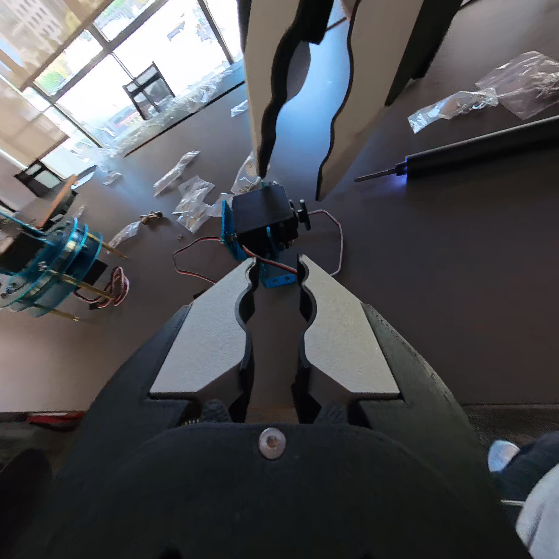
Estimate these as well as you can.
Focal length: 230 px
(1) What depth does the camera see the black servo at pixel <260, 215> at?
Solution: 0.146 meters
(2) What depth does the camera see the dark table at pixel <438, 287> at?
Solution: 0.139 meters
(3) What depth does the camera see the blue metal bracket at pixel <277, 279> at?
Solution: 0.177 meters
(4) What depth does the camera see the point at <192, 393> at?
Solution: 0.064 meters
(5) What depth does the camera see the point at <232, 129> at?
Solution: 0.389 meters
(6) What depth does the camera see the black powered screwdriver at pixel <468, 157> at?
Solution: 0.166 meters
